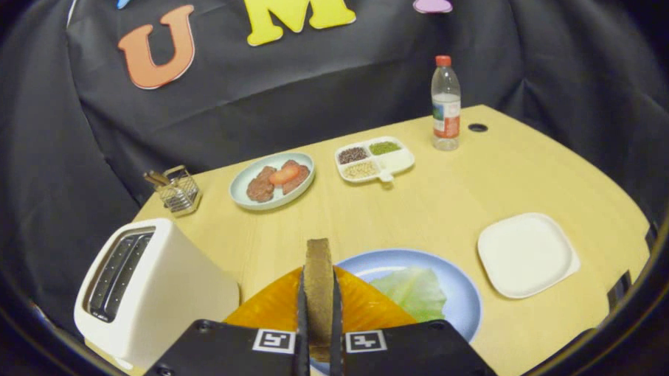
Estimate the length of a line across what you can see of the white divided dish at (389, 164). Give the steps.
Physical span ~ 16.8 cm
Edges: (338, 169), (412, 154)
Span in pixels = sqrt((412 - 338)**2 + (169 - 154)**2) = 76 px
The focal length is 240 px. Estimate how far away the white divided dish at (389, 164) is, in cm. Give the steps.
Depth = focal length * physical span / span in pixels = 240 * 16.8 / 76 = 53.1 cm
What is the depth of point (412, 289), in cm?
21.9
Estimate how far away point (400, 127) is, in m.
0.682
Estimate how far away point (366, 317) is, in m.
0.080
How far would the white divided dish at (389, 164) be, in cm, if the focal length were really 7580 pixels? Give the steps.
Depth = focal length * physical span / span in pixels = 7580 * 16.8 / 76 = 1675.6 cm
